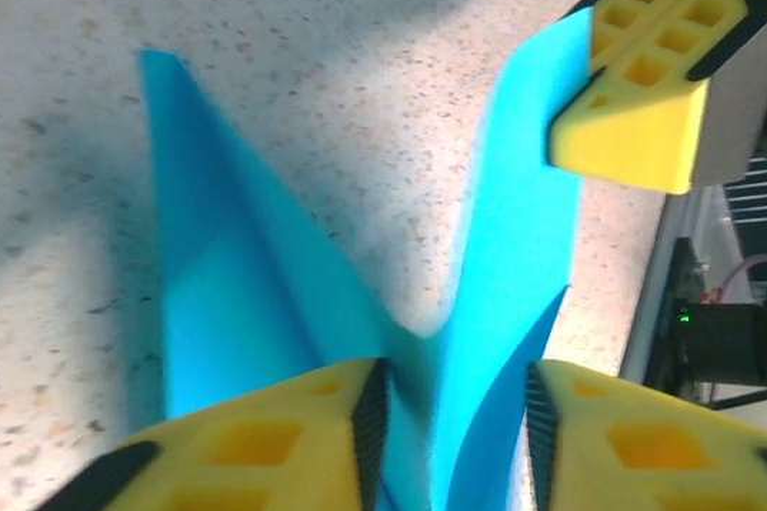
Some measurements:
(1) Find the left/right offset of the layered teal paper plane @ (266, 304) relative to the tips of the gripper. I need it in inches. Use a full sentence.
Solution: In the left-right direction, the layered teal paper plane @ (266, 304) is displaced from the claw by 2 in to the left.
(2) Depth reading at the layered teal paper plane @ (266, 304), in inches? Use a full sentence.
Solution: The layered teal paper plane @ (266, 304) appears at a camera distance of 6 in.
